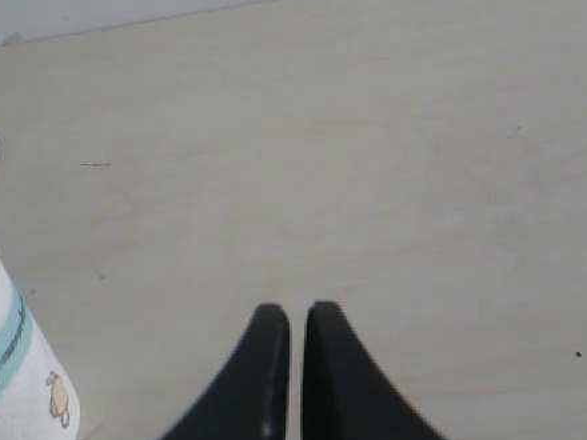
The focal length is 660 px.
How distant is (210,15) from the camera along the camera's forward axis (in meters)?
0.643

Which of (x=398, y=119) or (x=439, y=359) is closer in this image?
(x=439, y=359)

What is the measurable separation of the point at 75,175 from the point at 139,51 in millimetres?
189

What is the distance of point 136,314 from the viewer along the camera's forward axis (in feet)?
1.162

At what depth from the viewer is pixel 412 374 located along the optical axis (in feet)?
0.988

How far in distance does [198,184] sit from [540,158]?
8.58 inches

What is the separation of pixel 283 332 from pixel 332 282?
24.4 centimetres

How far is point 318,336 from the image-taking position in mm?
105

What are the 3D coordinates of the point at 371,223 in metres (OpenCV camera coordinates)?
(0.045, 0.002, 0.380)

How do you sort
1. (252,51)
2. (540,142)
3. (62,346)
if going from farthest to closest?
(252,51), (540,142), (62,346)

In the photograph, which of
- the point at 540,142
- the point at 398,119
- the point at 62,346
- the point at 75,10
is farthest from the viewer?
the point at 75,10

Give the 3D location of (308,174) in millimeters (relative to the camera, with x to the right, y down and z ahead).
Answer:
(10, -30, 425)

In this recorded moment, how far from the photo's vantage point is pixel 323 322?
0.113m

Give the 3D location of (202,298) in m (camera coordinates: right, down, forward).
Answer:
(-0.049, 0.041, 0.356)

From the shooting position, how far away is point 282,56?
1.821 feet

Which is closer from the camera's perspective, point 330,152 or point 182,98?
point 330,152

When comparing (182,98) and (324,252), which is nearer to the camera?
(324,252)

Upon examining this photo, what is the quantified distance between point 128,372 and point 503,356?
17.6 cm

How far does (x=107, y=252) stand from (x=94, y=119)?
16.5 cm

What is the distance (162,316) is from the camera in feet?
1.150

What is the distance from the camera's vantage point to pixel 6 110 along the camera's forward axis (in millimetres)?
551

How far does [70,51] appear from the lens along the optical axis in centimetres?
62.3

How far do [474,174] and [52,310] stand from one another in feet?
0.838
